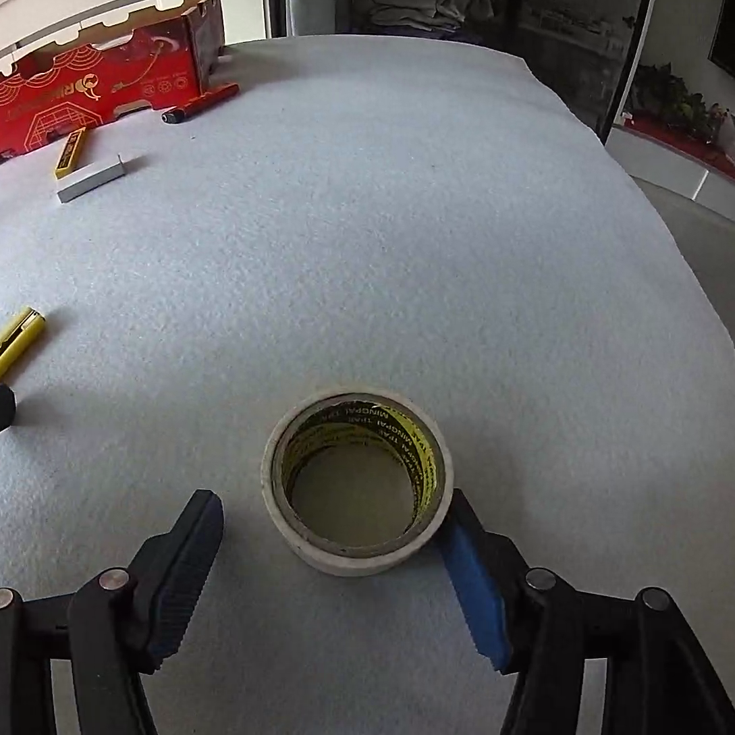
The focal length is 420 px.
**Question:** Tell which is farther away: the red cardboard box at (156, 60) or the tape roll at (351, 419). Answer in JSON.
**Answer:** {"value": "red cardboard box"}

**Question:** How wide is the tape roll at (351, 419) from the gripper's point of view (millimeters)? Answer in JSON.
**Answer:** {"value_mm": 46}

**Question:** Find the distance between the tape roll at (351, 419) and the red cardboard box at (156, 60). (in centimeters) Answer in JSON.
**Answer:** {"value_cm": 35.1}

